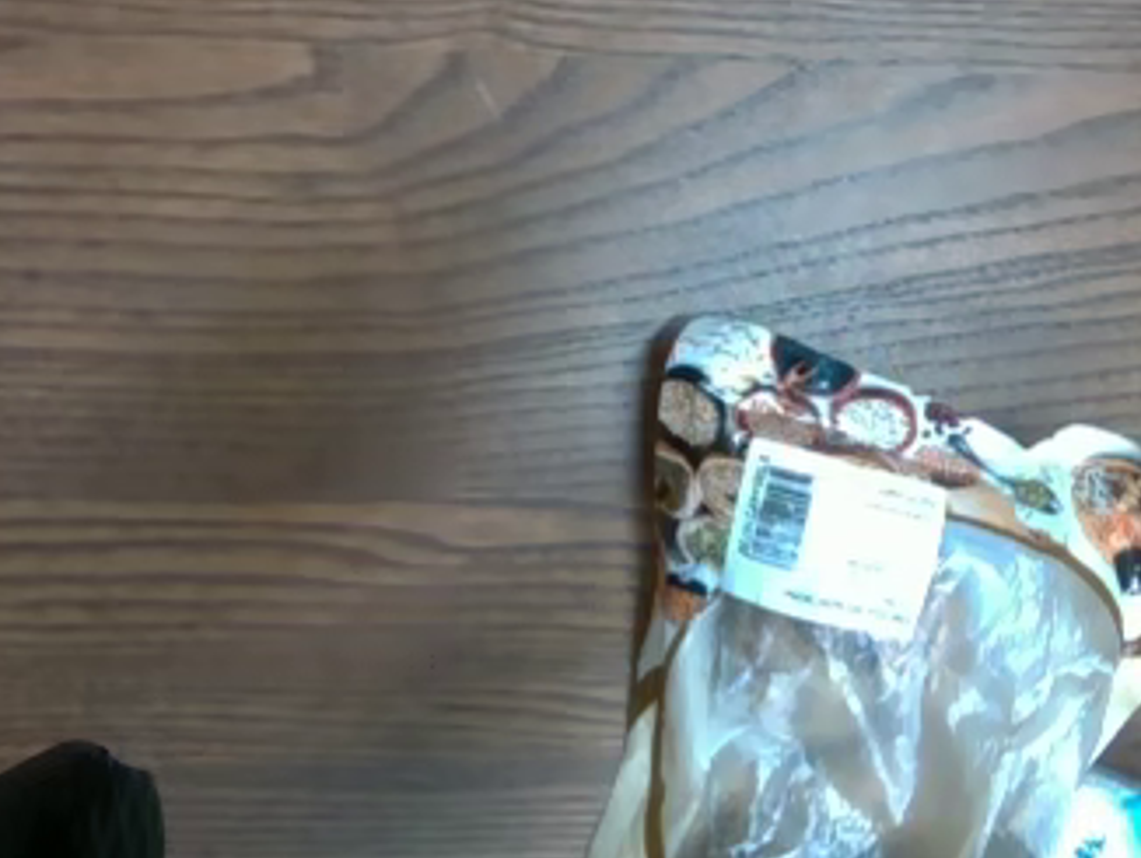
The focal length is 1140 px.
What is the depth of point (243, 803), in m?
0.306
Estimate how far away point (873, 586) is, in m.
0.271
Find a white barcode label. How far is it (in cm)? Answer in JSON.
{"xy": [838, 520], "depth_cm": 27.0}
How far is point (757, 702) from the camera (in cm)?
28.5
